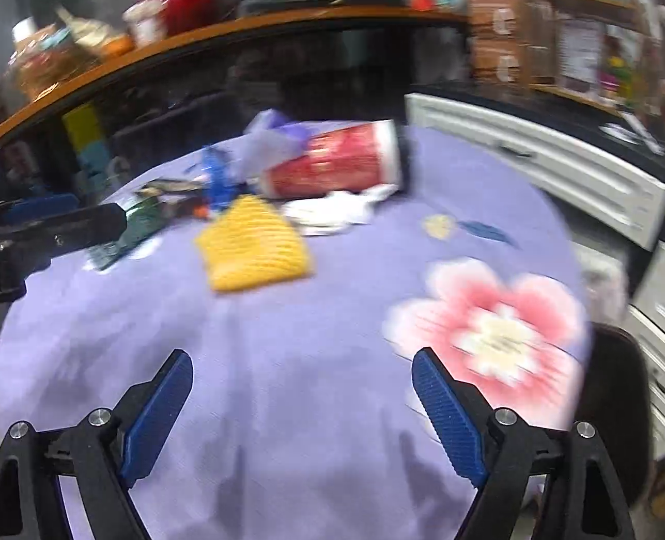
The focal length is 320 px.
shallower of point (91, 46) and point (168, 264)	point (168, 264)
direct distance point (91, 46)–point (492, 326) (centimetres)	88.6
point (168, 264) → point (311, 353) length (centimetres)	20.0
